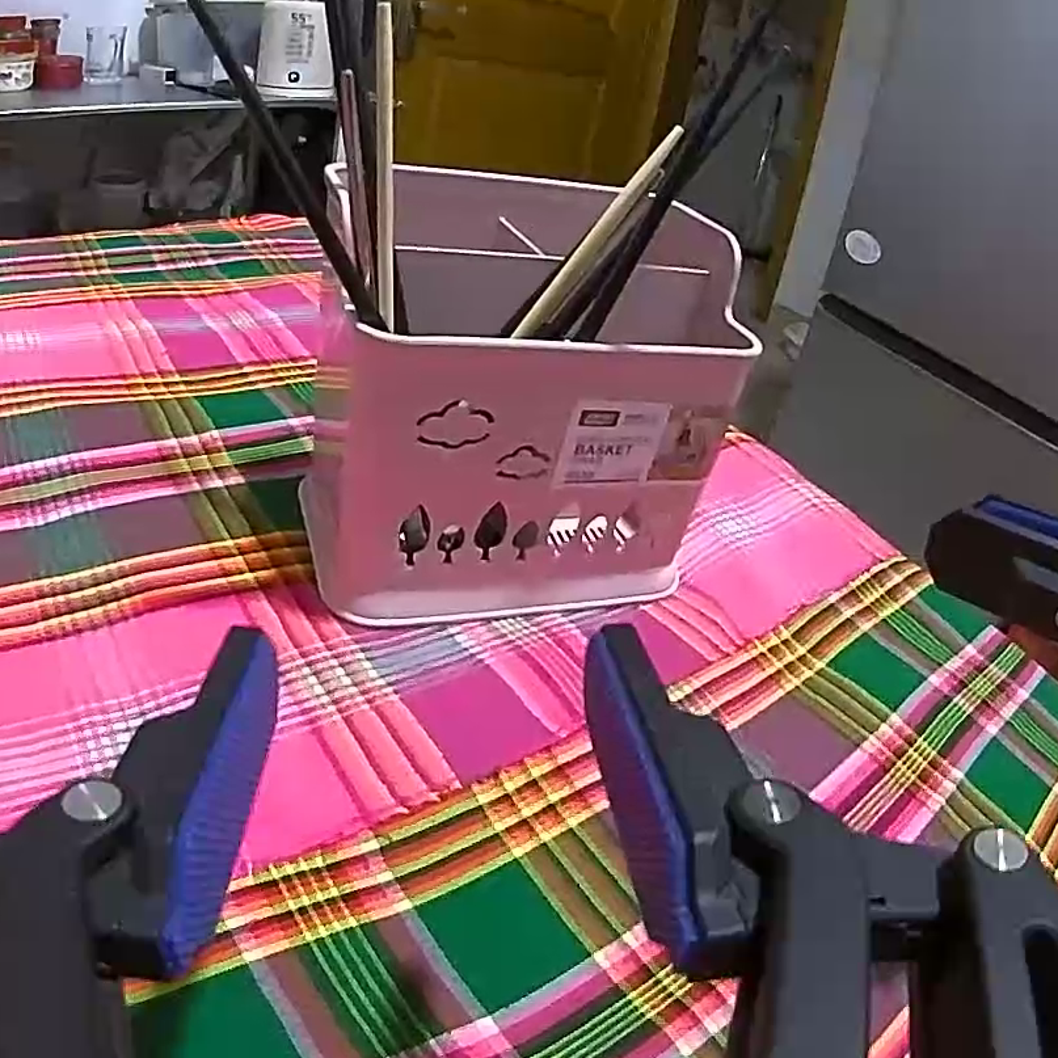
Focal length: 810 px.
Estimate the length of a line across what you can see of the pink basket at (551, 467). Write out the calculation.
Physical size: about 17.1 cm
Opposite edges: (510, 613), (555, 181)
Size in the image = sqrt((555 - 510)^2 + (613 - 181)^2) = 434 px
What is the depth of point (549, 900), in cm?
19.1
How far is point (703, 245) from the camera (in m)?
0.30
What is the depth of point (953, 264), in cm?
90.0
